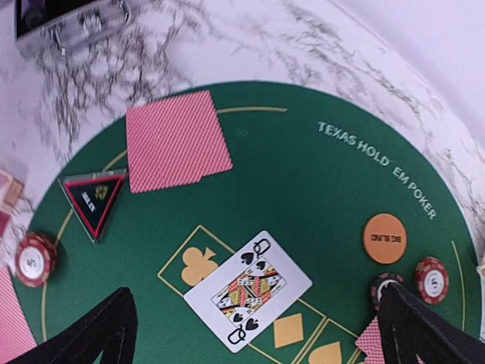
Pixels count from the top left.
Question: Shifting my gaze from the card at (x=240, y=299) to the black-triangle button at (x=92, y=197) in this shot, do my eyes move right or left?
Answer: left

Question: Which way could the black-triangle button at (x=92, y=197) slide in the image and risk hitting the card at (x=240, y=299), right or left?
Answer: right

